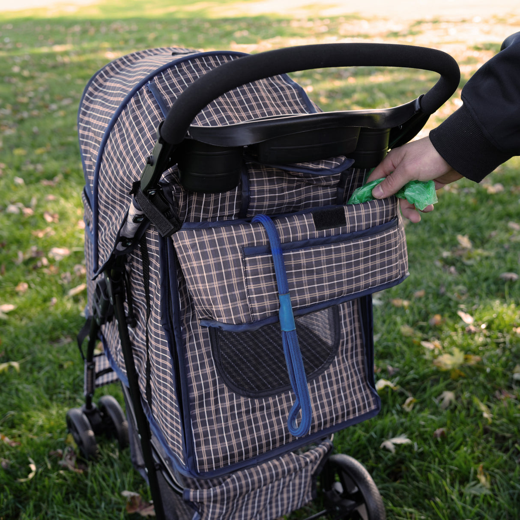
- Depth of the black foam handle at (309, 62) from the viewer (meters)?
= 1.022
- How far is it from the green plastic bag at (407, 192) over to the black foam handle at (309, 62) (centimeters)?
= 34.9
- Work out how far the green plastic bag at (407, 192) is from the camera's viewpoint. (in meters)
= 1.287
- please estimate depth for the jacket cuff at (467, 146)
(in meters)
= 1.247
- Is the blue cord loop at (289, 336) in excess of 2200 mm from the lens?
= no
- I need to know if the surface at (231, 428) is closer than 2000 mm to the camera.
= yes
